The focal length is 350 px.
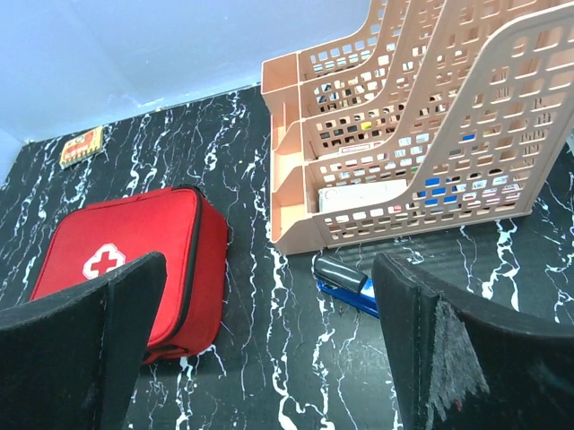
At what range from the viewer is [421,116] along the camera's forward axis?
0.401 metres

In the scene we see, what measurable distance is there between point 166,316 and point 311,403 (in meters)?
0.193

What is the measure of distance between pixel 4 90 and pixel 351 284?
2.892ft

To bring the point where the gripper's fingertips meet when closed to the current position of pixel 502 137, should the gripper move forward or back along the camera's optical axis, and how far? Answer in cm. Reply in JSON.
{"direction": "forward", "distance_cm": 16.3}

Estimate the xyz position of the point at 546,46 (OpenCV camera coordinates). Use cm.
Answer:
(18.0, -12.0, 24.2)

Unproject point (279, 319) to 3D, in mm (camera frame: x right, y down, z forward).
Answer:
(-11, 131, 459)

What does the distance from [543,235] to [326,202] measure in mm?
260

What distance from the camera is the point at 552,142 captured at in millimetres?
322

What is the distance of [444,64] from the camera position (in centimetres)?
34.2

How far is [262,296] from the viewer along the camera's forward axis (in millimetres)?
482

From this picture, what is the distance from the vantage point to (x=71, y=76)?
0.748m

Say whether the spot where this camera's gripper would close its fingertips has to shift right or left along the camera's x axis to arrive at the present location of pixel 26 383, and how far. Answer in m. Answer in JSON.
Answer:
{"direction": "left", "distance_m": 0.041}

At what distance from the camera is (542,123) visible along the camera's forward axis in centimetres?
30.3

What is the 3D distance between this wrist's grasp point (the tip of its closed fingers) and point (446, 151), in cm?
24.8

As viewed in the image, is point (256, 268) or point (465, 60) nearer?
point (465, 60)

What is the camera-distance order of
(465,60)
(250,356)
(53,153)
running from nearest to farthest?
(465,60)
(250,356)
(53,153)

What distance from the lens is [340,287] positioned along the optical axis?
40.9 cm

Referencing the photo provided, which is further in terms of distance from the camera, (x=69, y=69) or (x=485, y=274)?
(x=69, y=69)

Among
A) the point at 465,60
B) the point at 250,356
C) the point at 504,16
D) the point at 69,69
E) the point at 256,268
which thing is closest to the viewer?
the point at 504,16

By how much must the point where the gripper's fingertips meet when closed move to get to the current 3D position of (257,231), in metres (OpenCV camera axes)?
(-0.037, 0.003, 0.388)

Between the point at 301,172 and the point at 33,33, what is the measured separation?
2.038ft

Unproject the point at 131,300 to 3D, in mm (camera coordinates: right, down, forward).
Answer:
(-50, 26, 113)

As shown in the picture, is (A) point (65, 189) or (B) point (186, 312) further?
(A) point (65, 189)

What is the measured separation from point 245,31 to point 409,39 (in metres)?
0.364

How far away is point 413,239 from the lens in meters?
0.455

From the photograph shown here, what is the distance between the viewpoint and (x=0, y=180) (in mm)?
838

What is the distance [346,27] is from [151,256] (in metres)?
0.651
